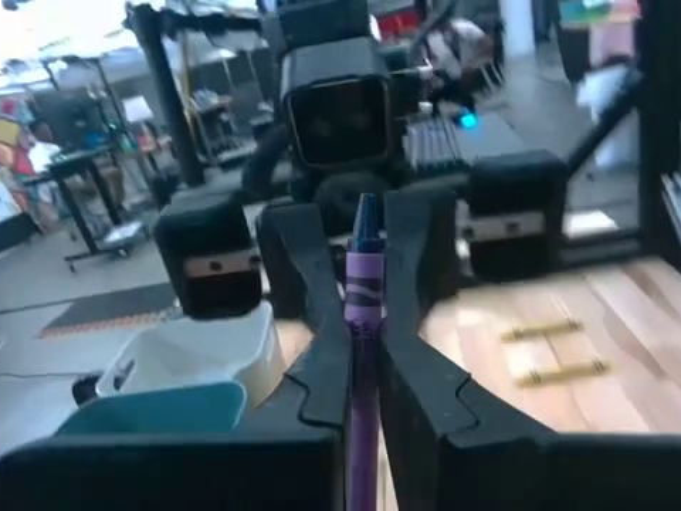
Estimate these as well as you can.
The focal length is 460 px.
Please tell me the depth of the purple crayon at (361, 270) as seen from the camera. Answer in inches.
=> approx. 3.9 inches
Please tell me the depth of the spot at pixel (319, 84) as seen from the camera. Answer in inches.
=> approx. 7.6 inches
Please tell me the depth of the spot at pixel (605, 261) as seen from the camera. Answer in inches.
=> approx. 24.5 inches
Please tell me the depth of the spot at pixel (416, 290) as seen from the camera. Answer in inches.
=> approx. 6.5 inches
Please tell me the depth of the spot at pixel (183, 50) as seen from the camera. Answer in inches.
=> approx. 40.4 inches
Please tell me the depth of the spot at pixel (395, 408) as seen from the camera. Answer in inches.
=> approx. 3.1 inches
